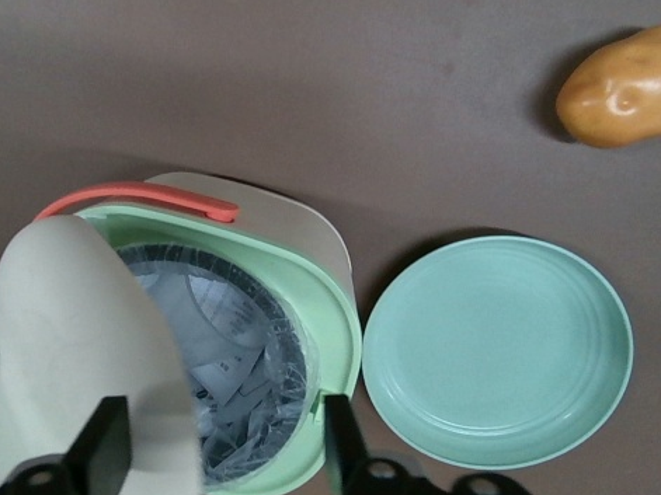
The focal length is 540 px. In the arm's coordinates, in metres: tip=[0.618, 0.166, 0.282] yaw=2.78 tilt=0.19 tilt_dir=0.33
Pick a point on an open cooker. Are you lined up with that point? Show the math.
Open cooker: at (329, 289)
Where the gripper would land: (281, 265)
Error right in the picture ≈ 0.024 m
Error up in the picture ≈ -0.012 m
Picture right, in the arm's axes = (cos(yaw), sin(yaw)) = (cos(2.78), sin(2.78)) = (-0.935, 0.354)
Picture up, in the arm's axes = (-sin(yaw), cos(yaw)) = (-0.354, -0.935)
Move = error right × picture right + error up × picture up = 0.024 × (-0.935, 0.354) + (-0.012) × (-0.354, -0.935) = (-0.018, 0.020) m
Target = tip + move = (0.618, 0.166) + (-0.018, 0.020) = (0.600, 0.186) m
Length of the move = √((-0.018)² + 0.020²) = 0.027 m
Lined up (within 0.02 m)? 0.027 ≥ 0.02, so no
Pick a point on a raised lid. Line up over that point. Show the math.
Raised lid: at (83, 361)
Where the gripper would land: (281, 265)
Error right in the picture ≈ -0.050 m
Error up in the picture ≈ 0.005 m (measured parallel to the ground, though from here the point appears below the landing spot)
Picture right, in the arm's axes = (cos(yaw), sin(yaw)) = (cos(2.78), sin(2.78)) = (-0.935, 0.354)
Picture up, in the arm's axes = (-sin(yaw), cos(yaw)) = (-0.354, -0.935)
Move = error right × picture right + error up × picture up = -0.050 × (-0.935, 0.354) + 0.005 × (-0.354, -0.935) = (0.045, -0.022) m
Target = tip + move = (0.618, 0.166) + (0.045, -0.022) = (0.663, 0.144) m
Length of the move = √(0.045² + (-0.022)²) = 0.050 m
Lined up before the move (within 0.02 m)? 0.050 ≥ 0.02, so no
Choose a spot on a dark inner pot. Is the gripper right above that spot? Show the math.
Dark inner pot: at (232, 366)
Where the gripper would land: (281, 265)
Error right in the picture ≈ -0.027 m
Error up in the picture ≈ -0.059 m
Picture right, in the arm's axes = (cos(yaw), sin(yaw)) = (cos(2.78), sin(2.78)) = (-0.935, 0.354)
Picture up, in the arm's axes = (-sin(yaw), cos(yaw)) = (-0.354, -0.935)
Move = error right × picture right + error up × picture up = -0.027 × (-0.935, 0.354) + (-0.059) × (-0.354, -0.935) = (0.046, 0.046) m
Target = tip + move = (0.618, 0.166) + (0.046, 0.046) = (0.664, 0.212) m
Length of the move = √(0.046² + 0.046²) = 0.065 m
Lined up (within 0.02 m)? 0.065 ≥ 0.02, so no
